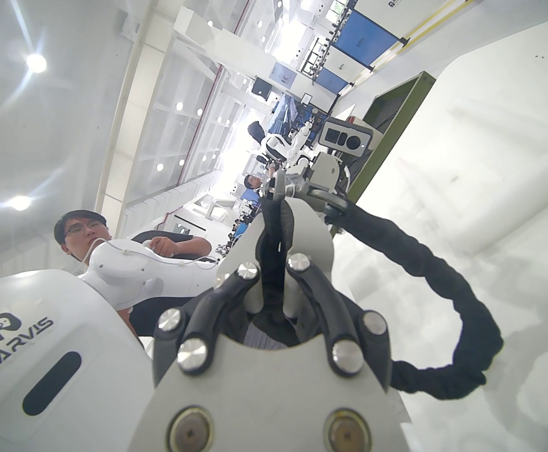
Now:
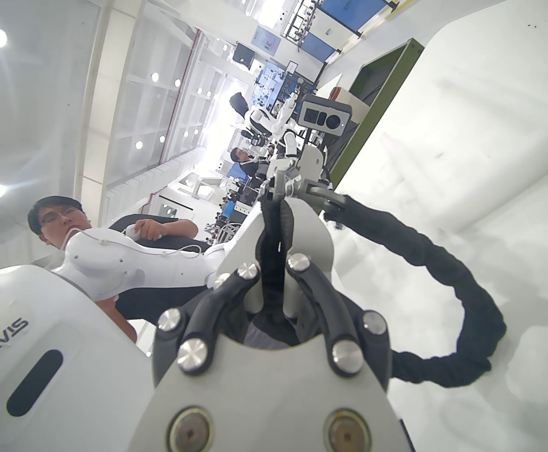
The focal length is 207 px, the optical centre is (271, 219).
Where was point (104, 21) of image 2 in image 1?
[136, 54]
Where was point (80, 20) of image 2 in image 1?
[114, 52]
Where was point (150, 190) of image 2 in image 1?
[166, 210]
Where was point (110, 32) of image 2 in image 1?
[141, 64]
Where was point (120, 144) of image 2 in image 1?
[142, 165]
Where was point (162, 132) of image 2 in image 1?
[182, 156]
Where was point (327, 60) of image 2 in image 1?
[340, 92]
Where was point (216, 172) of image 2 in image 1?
[230, 195]
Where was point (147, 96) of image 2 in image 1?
[171, 123]
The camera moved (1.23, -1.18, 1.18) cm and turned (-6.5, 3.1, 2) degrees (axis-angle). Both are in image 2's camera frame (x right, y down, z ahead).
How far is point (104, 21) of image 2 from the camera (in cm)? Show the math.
In image 1: (136, 54)
Lens distortion: too large to triangulate
Depth: about 278.6 cm
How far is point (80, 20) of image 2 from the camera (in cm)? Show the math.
In image 1: (114, 52)
Lens distortion: too large to triangulate
Depth: about 246.0 cm
